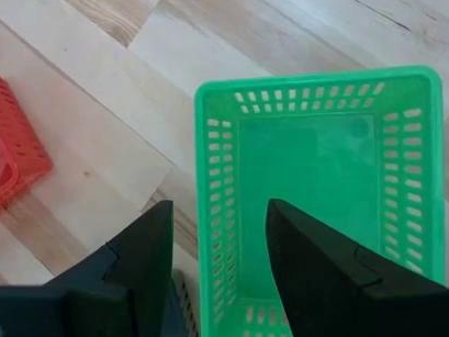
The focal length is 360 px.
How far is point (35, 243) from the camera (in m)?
0.285
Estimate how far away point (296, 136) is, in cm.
22.7
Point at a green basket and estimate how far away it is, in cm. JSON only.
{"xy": [321, 141], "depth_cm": 22.3}
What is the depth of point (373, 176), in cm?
21.5
